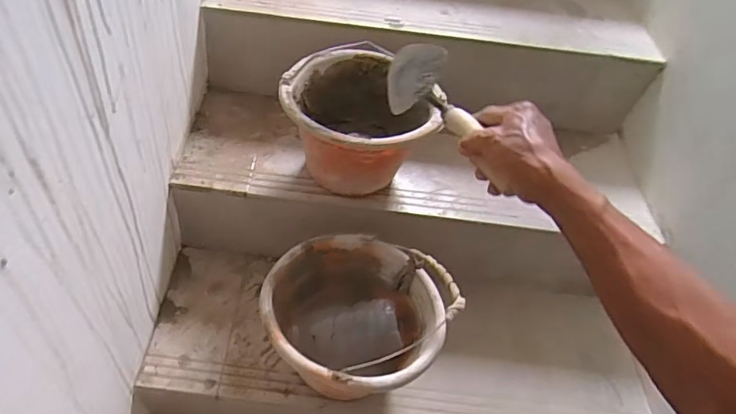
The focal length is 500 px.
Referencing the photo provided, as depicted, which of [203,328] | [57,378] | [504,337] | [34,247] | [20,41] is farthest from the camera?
[504,337]

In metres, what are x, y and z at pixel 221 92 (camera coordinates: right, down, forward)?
(-0.292, -0.227, 0.959)

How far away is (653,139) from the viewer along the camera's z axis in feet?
3.135

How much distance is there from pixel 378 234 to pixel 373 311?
9.07 inches

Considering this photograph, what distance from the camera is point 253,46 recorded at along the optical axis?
904 mm

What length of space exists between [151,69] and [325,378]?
476mm

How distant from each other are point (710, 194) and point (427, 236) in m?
0.440

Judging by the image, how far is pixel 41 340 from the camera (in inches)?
17.62

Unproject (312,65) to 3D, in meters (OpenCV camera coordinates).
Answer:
(-0.093, -0.231, 0.811)

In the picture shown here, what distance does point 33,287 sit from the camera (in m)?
0.426

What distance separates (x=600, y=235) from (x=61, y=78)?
0.484 meters

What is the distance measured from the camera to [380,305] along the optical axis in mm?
772

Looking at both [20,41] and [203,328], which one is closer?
[20,41]

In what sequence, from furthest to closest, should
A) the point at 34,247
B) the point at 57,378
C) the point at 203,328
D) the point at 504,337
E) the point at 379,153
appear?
the point at 504,337, the point at 203,328, the point at 379,153, the point at 57,378, the point at 34,247

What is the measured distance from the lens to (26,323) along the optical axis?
1.383ft

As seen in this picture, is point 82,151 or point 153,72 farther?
point 153,72

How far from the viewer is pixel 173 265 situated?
0.866m

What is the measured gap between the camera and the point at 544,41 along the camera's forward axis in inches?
35.53

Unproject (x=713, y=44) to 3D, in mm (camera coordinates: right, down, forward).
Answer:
(521, -249, 842)

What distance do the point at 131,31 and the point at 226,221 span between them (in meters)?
0.445

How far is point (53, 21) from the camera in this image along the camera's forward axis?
0.413m

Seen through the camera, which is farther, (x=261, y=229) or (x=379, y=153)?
(x=261, y=229)

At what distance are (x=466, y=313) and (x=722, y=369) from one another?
0.616 meters
